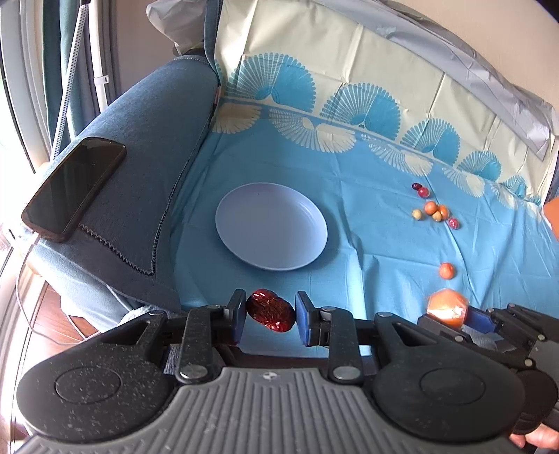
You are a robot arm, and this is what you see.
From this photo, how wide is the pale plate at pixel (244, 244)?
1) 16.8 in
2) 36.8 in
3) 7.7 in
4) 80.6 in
3
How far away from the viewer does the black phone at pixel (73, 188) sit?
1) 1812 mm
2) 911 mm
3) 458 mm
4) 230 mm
4
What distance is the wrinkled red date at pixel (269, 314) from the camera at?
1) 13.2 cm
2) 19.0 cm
1
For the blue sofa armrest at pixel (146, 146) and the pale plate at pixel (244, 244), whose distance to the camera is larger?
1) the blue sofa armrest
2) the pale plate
2
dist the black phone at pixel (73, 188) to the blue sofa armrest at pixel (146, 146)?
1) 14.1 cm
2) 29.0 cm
1
